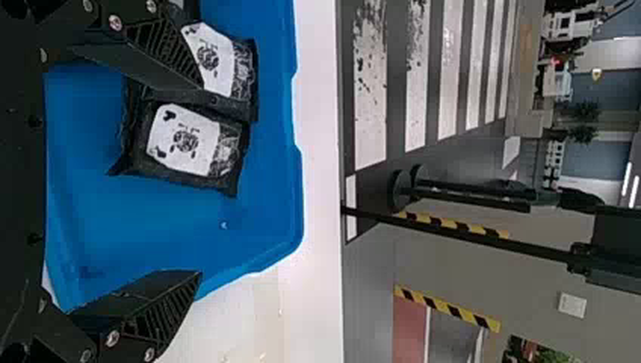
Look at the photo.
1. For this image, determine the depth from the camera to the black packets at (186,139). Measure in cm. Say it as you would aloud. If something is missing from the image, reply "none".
Thirty centimetres
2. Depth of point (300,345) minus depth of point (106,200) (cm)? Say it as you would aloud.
Twenty-five centimetres
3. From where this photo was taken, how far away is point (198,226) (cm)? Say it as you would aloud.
Thirty-seven centimetres
